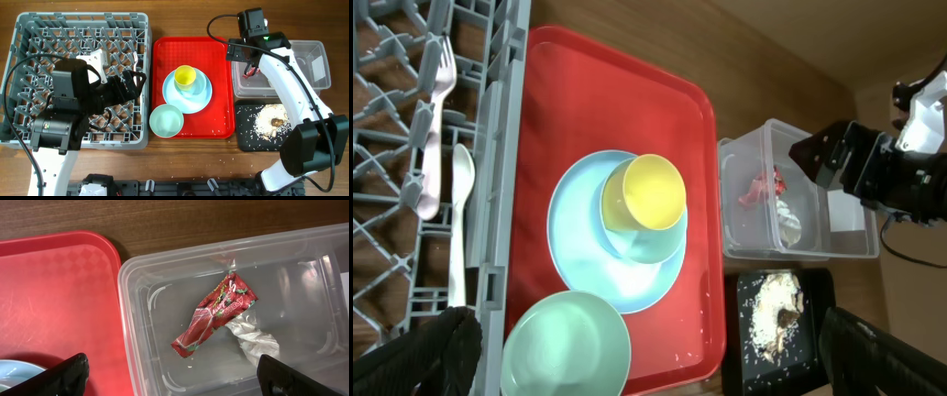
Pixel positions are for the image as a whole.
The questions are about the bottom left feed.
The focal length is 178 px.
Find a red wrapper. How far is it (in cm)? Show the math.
Location: (214, 315)
Edges: (177, 352), (245, 284)
Size in pixels = sqrt((245 - 177)**2 + (352 - 284)**2) = 96 px
Actual size ~ 13.5 cm
Depth = focal length * actual size / size in pixels = 178 * 13.5 / 96 = 25.0 cm
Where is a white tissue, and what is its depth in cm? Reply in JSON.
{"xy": [253, 338], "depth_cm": 23.6}
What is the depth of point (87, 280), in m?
0.236
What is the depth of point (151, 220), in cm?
25.7
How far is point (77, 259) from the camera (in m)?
0.236
